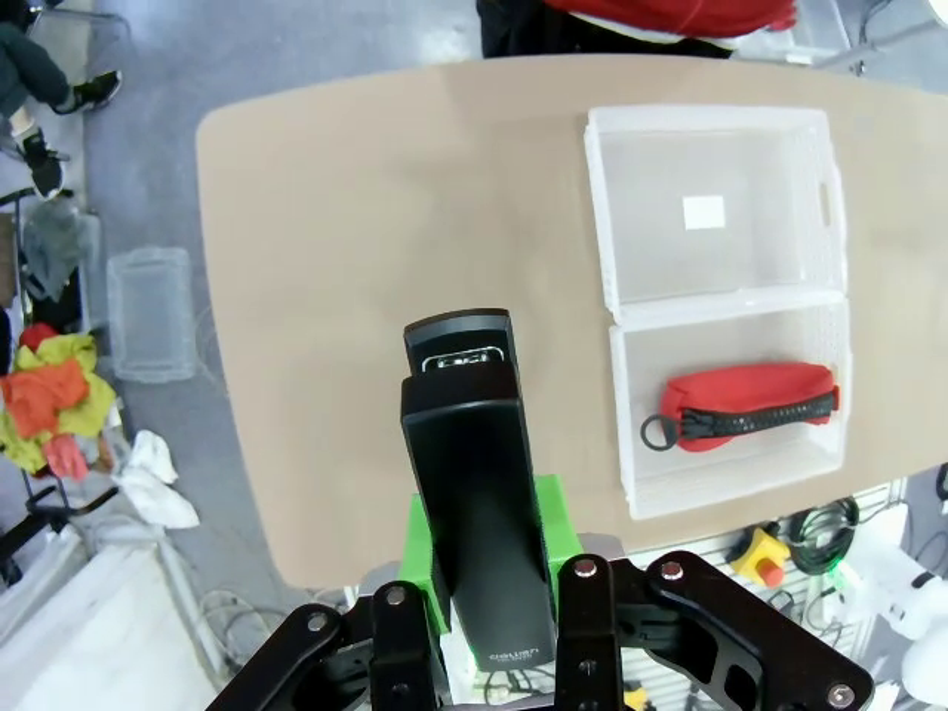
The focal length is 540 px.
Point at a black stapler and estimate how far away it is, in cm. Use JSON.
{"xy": [470, 489], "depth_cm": 12.2}
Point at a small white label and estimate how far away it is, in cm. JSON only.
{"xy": [707, 212], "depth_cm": 57.8}
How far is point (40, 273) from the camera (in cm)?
117.3
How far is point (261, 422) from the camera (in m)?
0.54
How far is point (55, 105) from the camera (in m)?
1.05
